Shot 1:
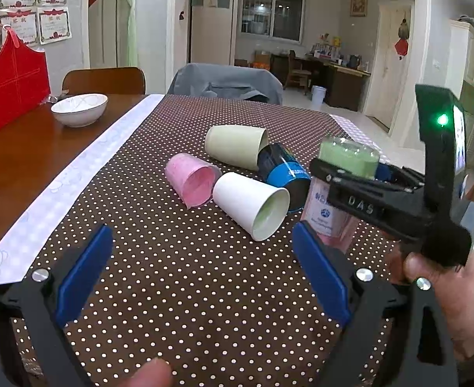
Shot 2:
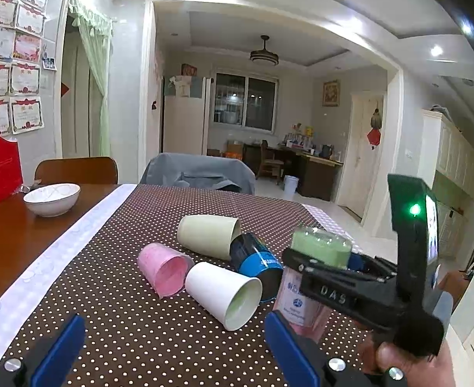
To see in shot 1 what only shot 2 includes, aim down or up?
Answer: up
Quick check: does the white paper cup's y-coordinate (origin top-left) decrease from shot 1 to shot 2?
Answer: no
